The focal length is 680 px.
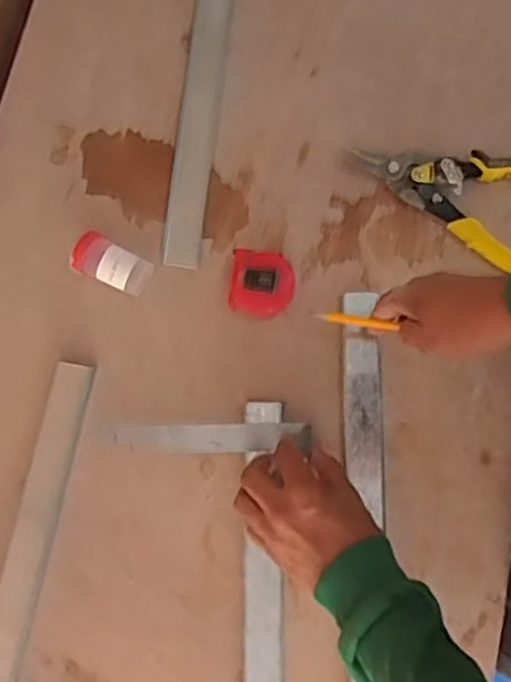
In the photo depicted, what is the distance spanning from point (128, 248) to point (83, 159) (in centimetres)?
10.9

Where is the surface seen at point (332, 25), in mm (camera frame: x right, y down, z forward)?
(82, -335, 692)

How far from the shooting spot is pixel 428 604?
1.662ft

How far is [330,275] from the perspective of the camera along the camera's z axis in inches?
26.46

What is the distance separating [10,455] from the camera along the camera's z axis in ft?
2.273

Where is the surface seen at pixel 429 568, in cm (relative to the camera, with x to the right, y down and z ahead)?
(16.1, 20.8, 64.0)

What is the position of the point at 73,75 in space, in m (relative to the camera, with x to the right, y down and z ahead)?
(-0.191, -0.279, 0.707)

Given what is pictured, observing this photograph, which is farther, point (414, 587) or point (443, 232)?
point (443, 232)

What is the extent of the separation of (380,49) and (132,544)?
1.814 feet

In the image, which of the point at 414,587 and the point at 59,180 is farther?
the point at 59,180

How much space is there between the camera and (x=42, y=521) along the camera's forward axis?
0.650m

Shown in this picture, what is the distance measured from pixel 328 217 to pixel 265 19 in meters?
0.230

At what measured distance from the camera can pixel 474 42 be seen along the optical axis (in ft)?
2.253

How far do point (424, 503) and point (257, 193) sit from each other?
34.2 centimetres

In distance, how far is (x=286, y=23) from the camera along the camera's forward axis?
2.288ft

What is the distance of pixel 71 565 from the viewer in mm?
650

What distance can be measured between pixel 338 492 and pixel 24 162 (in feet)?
1.484

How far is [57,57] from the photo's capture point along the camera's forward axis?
2.321 feet

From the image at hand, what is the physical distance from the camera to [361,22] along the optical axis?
692 millimetres

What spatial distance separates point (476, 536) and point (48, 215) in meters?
0.515

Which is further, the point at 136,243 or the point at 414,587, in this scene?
the point at 136,243
